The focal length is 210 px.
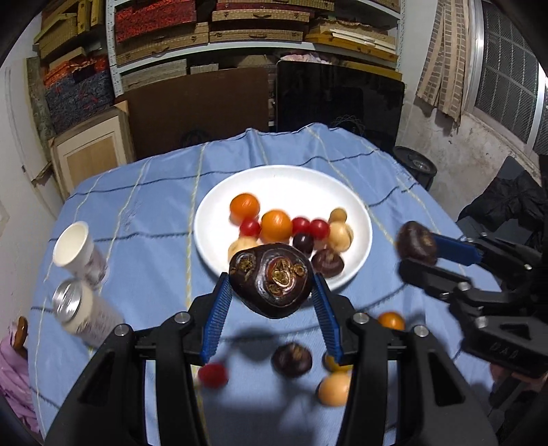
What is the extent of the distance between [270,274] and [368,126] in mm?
1523

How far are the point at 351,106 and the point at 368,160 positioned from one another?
3.062ft

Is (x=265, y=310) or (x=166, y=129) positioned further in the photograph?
(x=166, y=129)

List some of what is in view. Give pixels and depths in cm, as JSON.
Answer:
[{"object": "glossy white plate", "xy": [219, 206], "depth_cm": 33.1}]

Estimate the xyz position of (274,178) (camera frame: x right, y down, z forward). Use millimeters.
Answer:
(6, -90, 389)

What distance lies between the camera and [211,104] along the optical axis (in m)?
1.018

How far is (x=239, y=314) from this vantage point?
23.4 cm

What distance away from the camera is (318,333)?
21.9cm

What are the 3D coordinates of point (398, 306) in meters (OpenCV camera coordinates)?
(0.176, 0.110, 0.235)

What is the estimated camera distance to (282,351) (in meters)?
0.185

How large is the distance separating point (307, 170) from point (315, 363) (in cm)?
31.7

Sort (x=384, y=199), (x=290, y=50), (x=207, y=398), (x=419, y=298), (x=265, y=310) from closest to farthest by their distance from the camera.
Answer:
(x=265, y=310) → (x=207, y=398) → (x=419, y=298) → (x=384, y=199) → (x=290, y=50)

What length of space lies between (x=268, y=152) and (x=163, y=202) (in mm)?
264

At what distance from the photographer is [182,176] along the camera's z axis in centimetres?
42.7

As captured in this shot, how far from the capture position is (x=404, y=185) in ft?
1.318

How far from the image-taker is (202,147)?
502 millimetres

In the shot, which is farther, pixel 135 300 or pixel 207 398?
pixel 135 300

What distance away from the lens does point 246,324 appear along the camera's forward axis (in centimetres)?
22.5
